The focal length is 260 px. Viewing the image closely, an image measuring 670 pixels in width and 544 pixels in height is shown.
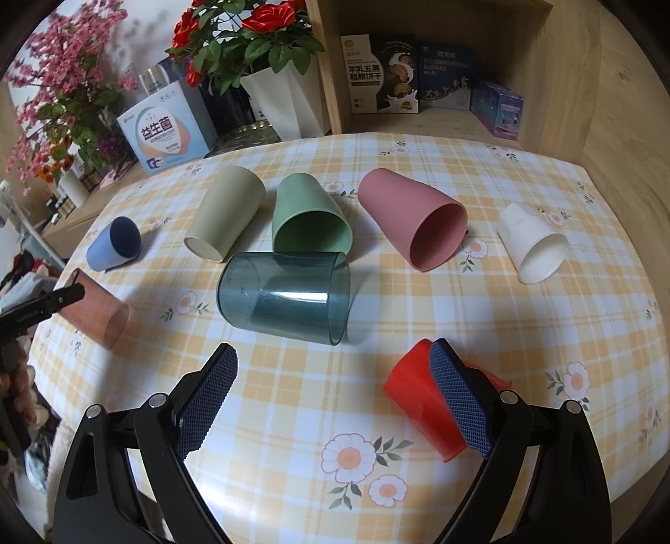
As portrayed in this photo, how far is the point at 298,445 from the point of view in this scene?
16.2 centimetres

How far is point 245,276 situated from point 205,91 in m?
0.665

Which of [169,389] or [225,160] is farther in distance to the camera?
[225,160]

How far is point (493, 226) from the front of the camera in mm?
256

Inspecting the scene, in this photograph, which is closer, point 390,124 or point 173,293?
point 173,293

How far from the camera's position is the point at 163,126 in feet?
1.625

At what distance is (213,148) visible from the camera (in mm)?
586

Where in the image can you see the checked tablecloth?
[377, 301]

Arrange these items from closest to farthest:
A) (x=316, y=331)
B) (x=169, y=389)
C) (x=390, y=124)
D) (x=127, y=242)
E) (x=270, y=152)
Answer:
(x=316, y=331)
(x=169, y=389)
(x=127, y=242)
(x=270, y=152)
(x=390, y=124)

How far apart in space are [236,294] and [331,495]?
0.540 ft

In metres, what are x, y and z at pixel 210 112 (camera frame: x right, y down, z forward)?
(-0.337, -0.462, 0.559)

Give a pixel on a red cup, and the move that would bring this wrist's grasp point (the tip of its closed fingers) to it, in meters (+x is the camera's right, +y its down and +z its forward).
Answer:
[418,397], offset (0.050, 0.032, 0.002)

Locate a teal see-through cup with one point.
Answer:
(287, 295)

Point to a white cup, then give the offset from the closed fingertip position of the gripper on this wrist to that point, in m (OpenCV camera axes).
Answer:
(532,242), offset (0.175, -0.067, 0.045)

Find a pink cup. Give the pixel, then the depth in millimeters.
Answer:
(413, 220), 193 millimeters

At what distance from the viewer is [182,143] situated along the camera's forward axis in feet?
1.795

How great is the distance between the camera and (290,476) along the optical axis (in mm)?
148

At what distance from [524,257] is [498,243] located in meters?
0.063

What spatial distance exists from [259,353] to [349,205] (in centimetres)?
20.0

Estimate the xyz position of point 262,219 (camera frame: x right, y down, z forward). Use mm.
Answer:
(-87, -74, 317)

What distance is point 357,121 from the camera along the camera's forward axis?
532 millimetres

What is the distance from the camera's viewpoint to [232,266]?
0.191 m
